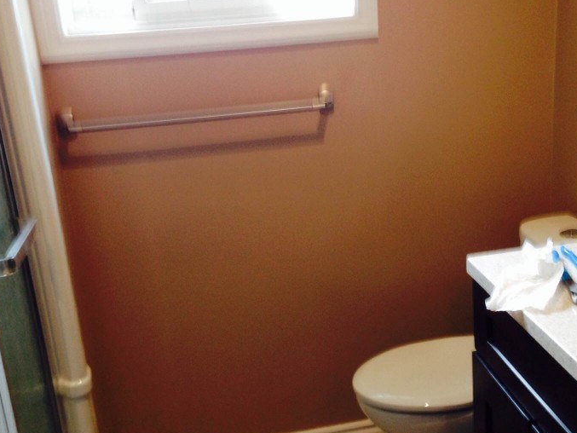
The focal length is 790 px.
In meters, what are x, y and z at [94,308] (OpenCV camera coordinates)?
(-0.53, 0.25, 2.21)

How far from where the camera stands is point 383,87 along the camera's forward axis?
7.01ft

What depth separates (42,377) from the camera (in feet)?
6.10

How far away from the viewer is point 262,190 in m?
2.17

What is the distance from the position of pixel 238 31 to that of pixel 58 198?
611 mm

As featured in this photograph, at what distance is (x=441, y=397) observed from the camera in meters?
1.87

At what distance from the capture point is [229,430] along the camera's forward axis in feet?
7.80

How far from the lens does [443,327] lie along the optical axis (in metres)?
2.36

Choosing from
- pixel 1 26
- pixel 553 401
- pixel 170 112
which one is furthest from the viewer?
pixel 170 112

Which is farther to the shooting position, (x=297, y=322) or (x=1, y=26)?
(x=297, y=322)

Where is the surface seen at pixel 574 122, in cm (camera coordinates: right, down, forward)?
(77, -25, 209)

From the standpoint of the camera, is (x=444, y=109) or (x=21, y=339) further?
(x=444, y=109)

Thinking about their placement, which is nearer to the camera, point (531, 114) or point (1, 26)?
point (1, 26)

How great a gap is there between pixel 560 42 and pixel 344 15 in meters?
0.59

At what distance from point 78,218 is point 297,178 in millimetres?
588

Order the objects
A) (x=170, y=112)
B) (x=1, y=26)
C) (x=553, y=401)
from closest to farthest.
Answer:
1. (x=553, y=401)
2. (x=1, y=26)
3. (x=170, y=112)

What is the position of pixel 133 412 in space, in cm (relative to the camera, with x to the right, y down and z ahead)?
(-45, 57, 232)

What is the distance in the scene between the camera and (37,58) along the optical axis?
198 cm

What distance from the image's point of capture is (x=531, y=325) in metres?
1.19

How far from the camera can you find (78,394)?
6.34 feet

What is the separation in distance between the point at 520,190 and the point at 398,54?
54 cm

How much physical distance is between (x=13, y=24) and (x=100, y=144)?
1.46 ft

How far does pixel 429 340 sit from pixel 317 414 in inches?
17.7
